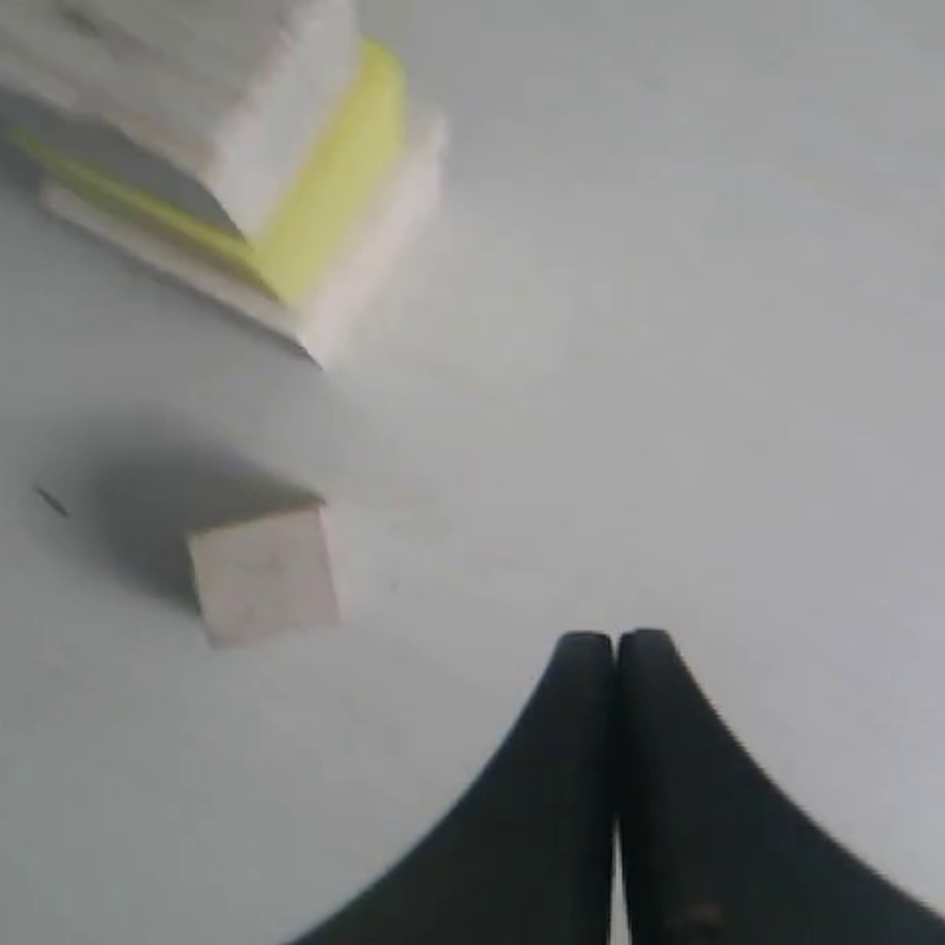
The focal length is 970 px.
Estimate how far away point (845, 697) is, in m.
0.37
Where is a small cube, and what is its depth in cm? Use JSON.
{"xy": [262, 569], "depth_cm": 29.9}
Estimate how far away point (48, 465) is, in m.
0.33
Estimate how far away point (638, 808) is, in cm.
9.2
